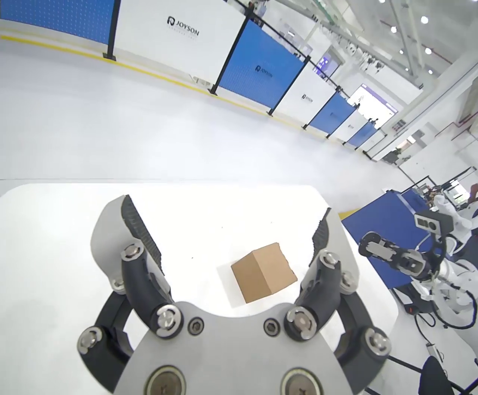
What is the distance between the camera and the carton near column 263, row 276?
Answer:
0.316 m.
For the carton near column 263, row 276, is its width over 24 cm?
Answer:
Nope.
